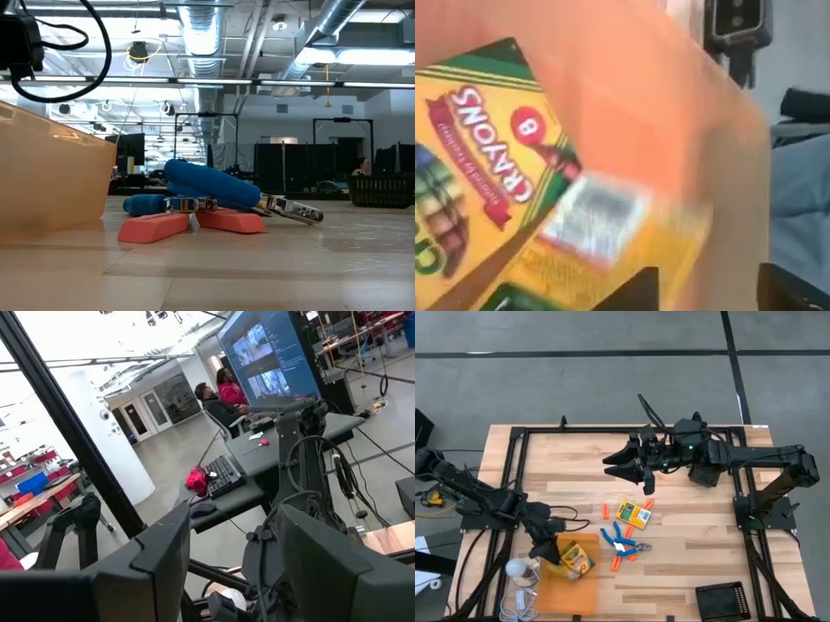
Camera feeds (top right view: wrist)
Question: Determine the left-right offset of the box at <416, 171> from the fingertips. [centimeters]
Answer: Something like 10.3 centimeters left.

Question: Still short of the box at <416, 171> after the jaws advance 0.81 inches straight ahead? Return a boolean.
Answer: true

